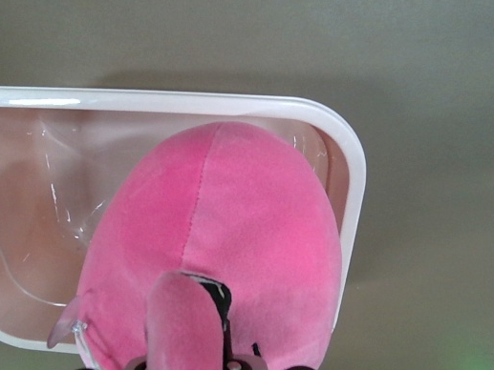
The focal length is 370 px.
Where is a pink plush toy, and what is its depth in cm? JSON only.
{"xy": [225, 204], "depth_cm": 17.3}
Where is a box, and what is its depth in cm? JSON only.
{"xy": [23, 166], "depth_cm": 38.8}
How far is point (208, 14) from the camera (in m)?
0.34
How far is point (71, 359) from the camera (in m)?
0.53
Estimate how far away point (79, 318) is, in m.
0.17
